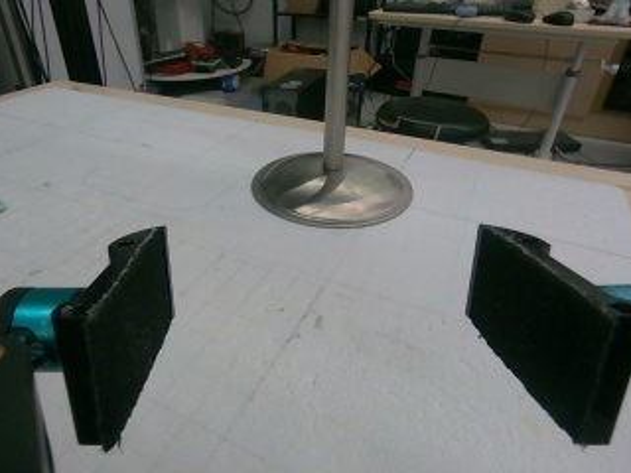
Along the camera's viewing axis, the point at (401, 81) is 2890 mm out.
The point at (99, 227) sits 331 mm from the camera.
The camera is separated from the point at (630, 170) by 2053 mm.
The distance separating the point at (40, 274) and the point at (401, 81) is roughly 2914 mm.
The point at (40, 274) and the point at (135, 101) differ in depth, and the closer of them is the point at (40, 274).
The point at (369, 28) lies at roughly 3011 mm from the camera.
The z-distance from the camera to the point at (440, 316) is 269 mm.
